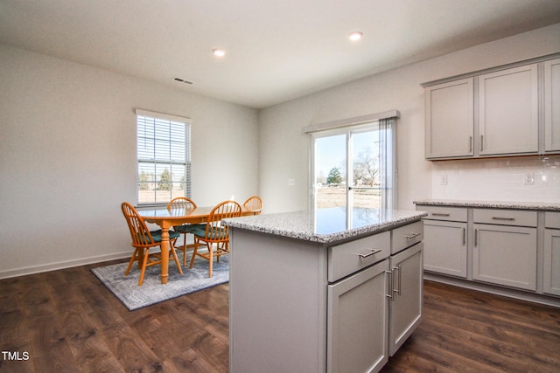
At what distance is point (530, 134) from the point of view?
257 cm

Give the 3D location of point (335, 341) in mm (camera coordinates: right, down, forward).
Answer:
(228, 640, 1113)

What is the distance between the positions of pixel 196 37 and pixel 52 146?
2.31 metres

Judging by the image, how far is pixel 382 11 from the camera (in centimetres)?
247

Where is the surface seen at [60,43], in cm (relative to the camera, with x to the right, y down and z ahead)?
(-250, -164, 309)

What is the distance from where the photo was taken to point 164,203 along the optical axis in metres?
4.41

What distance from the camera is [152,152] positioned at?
4297 millimetres

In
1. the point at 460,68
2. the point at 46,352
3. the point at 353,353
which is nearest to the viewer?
the point at 353,353

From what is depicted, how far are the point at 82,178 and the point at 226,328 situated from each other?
3.01 meters

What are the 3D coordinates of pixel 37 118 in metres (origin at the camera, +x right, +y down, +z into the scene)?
(-2.98, -0.84, 3.33)

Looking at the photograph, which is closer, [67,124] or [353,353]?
[353,353]

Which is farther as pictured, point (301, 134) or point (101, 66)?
point (301, 134)

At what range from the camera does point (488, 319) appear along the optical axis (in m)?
2.18

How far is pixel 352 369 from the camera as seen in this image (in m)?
1.23

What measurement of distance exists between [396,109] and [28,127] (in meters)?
4.65

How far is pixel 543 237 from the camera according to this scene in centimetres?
240

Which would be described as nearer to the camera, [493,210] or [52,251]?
[493,210]

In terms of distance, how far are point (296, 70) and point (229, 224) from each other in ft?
10.0

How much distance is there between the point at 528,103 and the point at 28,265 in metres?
5.74

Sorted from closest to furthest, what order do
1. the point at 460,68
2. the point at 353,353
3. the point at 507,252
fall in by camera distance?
1. the point at 353,353
2. the point at 507,252
3. the point at 460,68

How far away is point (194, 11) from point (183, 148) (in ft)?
8.26

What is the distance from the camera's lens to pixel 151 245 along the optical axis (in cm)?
292

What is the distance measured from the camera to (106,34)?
9.49ft
